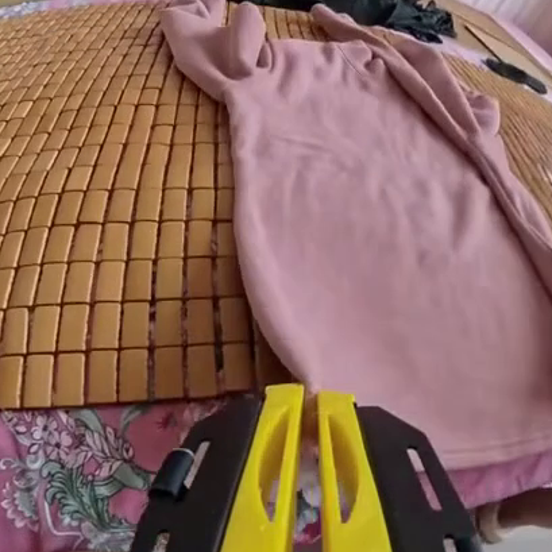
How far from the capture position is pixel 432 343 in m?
0.338

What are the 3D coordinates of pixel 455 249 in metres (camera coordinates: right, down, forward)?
(0.205, -0.039, 0.415)

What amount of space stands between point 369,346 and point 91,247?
0.881 feet

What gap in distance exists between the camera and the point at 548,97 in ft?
3.331

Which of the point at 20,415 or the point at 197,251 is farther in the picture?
the point at 197,251

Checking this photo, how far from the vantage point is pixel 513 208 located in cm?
47.6

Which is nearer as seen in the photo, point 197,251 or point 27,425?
point 27,425

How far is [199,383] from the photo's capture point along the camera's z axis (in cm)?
28.0

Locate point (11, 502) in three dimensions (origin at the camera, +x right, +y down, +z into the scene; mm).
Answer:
(-209, 153, 215)

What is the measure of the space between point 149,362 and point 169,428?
0.055 metres

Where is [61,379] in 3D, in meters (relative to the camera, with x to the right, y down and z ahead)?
(-0.170, 0.071, 0.266)

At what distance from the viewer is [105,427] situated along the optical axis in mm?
257

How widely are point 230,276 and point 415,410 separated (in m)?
0.202

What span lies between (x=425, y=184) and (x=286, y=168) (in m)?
0.182

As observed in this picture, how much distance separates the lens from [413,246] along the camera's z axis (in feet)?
1.316

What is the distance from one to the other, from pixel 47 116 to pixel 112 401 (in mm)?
414

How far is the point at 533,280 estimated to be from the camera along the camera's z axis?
0.423 m

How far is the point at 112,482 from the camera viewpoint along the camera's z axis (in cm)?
23.6

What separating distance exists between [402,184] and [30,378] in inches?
17.43

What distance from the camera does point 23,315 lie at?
0.290 meters

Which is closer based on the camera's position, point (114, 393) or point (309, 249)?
point (114, 393)
